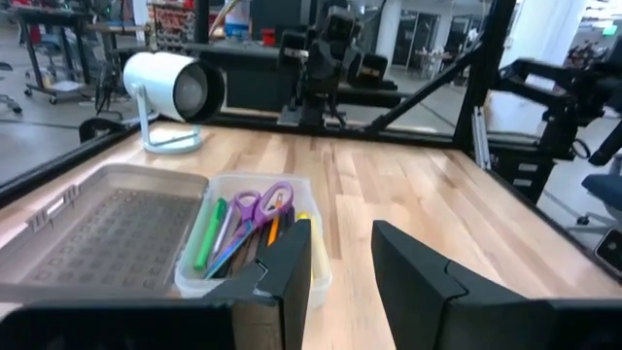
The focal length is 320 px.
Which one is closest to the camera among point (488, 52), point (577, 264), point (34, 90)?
point (577, 264)

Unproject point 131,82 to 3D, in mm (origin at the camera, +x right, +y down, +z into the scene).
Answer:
(-316, -166, 542)

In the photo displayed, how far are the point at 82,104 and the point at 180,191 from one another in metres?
4.150

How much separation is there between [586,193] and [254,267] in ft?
8.578

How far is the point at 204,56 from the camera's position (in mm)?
1044

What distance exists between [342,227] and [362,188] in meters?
0.130

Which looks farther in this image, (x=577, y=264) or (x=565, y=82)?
(x=565, y=82)

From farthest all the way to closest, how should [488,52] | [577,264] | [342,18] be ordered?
1. [488,52]
2. [342,18]
3. [577,264]

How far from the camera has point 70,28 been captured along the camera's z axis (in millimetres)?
3681

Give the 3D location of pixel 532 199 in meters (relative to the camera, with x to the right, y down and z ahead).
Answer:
(0.573, 0.058, 0.818)

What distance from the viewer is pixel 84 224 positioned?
0.331 m

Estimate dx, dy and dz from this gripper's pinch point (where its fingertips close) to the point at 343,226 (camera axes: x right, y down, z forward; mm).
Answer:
(29, 45, 306)

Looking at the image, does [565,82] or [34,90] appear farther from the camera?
[34,90]

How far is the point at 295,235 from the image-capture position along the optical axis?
0.296ft

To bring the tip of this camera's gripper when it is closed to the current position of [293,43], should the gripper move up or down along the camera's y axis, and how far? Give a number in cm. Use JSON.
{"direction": "up", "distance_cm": 25.5}

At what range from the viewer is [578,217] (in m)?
1.926

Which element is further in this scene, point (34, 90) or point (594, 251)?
point (34, 90)

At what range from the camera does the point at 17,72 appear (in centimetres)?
406.4

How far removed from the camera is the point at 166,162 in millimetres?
552

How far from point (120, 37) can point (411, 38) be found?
369.7 centimetres

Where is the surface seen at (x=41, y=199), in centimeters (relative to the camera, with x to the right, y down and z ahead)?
(-35.4, 2.9, 40.4)

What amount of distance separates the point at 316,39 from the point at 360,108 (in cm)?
38.0

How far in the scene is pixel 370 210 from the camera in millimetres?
458

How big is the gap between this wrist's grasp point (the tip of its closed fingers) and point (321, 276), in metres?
0.186

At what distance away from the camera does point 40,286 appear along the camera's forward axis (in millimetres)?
254

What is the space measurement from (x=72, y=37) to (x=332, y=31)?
15.519 feet

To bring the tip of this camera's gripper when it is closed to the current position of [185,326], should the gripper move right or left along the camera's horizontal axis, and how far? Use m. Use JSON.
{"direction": "left", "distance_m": 0.025}
